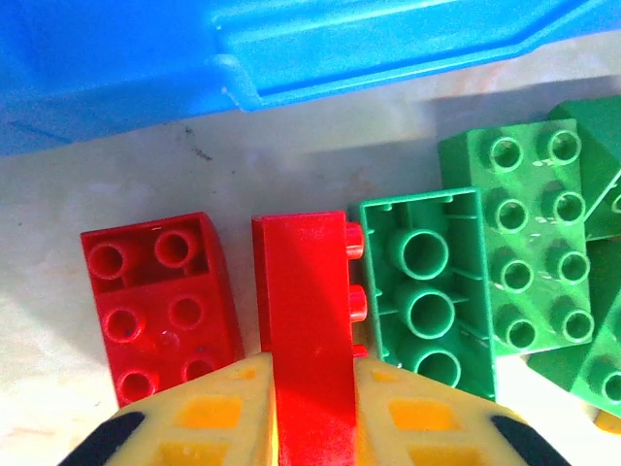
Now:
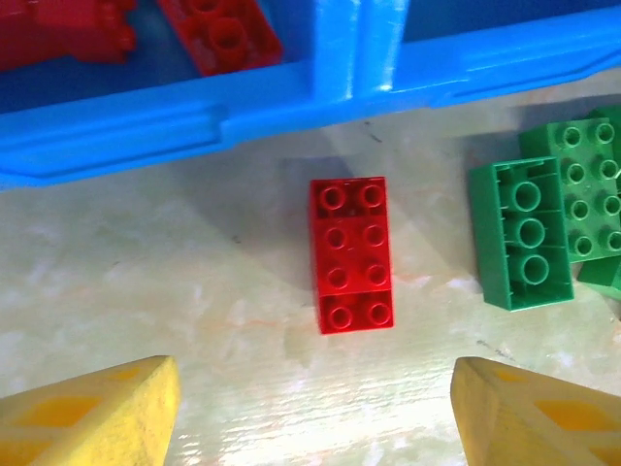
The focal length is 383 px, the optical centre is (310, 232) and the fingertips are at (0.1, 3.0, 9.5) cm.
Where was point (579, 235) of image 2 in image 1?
[514, 317]
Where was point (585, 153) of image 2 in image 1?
[529, 181]
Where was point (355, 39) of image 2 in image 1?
out of view
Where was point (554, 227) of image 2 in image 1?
[473, 304]
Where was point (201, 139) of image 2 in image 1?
out of view
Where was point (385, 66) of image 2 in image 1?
out of view
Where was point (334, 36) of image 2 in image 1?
out of view
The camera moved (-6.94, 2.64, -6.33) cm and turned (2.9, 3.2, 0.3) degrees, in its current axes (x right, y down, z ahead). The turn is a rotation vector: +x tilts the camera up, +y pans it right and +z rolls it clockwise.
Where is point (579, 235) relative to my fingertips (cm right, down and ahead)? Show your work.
Same point in image 1: (514, 317)
Lens distortion: small
Without the rotation = (514, 317) rotated by (-2.9, -3.2, -0.3) degrees = (490, 334)
Parallax in y = 334 - 235 = 99 px
Pixels from centre = 334 - 232 = 102 px
Depth = (focal length * move down - pixels from centre * move ahead) / parallax = (383 * 2.64 - 102 * (-6.33)) / 99 = (1011.12 - (-645.66)) / 99 = 1656.78 / 99 = 16.7 cm
Right of the camera: about 11.9 cm
Down from the camera: about 0.1 cm
From the fingertips = (right, down, depth) - fingertips = (11.9, 0.1, 16.7) - (0.1, 3.0, 9.5) = (11.8, -2.9, 7.2) cm
Between the fingers? no
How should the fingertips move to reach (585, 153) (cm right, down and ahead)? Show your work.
Same point in image 1: (529, 181)
Lens distortion: small
Without the rotation = (529, 181) rotated by (-2.9, -3.2, -0.3) degrees = (500, 201)
Parallax in x = 500 - 585 = -85 px
Pixels from centre = 500 - 310 = 190 px
Depth = (focal length * move right - pixels from centre * move ahead) / parallax = (383 * (-6.94) - 190 * (-6.33)) / (-85) = (-2658.02 - (-1202.7)) / (-85) = -1455.32 / (-85) = 17.1 cm
Right of the camera: about 12.4 cm
Down from the camera: about -3.6 cm
From the fingertips = (right, down, depth) - fingertips = (12.4, -3.6, 17.1) - (0.1, 3.0, 9.5) = (12.3, -6.6, 7.6) cm
Between the fingers? no
